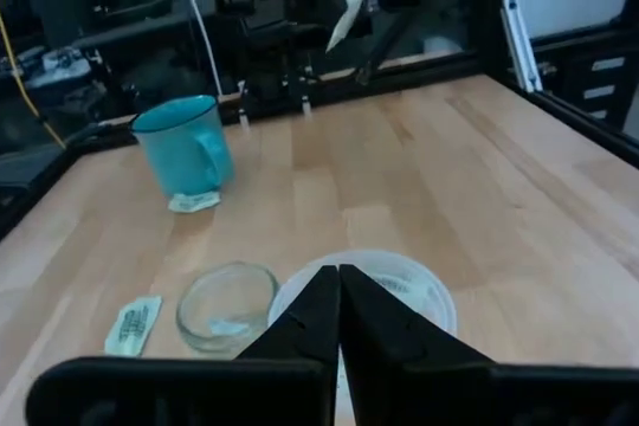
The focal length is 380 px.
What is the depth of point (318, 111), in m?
0.629
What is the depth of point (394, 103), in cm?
59.7
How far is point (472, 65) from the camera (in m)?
0.621
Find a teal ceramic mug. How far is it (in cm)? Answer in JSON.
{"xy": [178, 131], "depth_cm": 42.2}
